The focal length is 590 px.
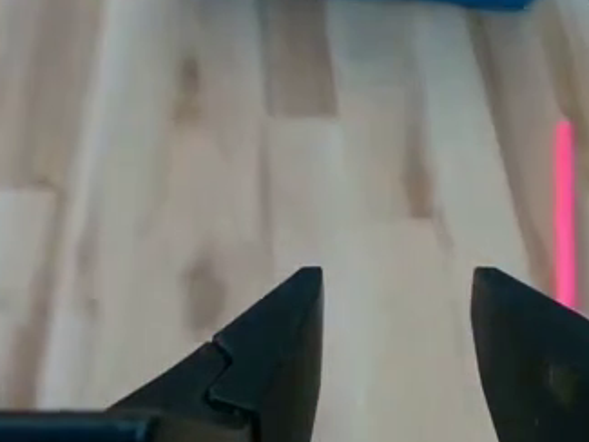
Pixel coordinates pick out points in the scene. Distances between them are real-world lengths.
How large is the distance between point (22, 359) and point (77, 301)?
0.100 ft

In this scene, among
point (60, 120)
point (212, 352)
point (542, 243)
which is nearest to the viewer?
point (212, 352)

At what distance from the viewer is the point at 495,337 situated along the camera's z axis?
0.09 m

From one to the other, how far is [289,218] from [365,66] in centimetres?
11.1

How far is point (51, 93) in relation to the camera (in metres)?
0.32

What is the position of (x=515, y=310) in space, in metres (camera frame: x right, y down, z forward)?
(0.032, 0.013, 0.083)

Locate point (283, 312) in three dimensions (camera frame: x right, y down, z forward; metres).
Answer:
(-0.001, 0.013, 0.085)

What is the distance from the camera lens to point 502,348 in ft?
0.28

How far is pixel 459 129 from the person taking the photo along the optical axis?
320 mm

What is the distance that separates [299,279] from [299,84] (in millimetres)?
247

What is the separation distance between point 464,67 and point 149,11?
0.626 feet

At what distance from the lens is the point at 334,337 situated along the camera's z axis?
26.3 centimetres

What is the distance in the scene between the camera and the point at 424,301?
0.27m

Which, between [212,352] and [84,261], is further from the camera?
[84,261]

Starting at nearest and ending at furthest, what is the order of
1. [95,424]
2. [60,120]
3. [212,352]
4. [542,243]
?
[95,424], [212,352], [542,243], [60,120]

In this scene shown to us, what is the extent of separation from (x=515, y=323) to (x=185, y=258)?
213 millimetres

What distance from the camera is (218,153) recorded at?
12.08 inches

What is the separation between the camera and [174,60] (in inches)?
13.19

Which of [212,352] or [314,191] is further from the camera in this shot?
[314,191]

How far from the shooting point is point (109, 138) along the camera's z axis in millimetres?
309

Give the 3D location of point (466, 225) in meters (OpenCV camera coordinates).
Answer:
(0.088, 0.002, 0.291)

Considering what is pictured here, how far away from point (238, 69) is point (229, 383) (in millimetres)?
288
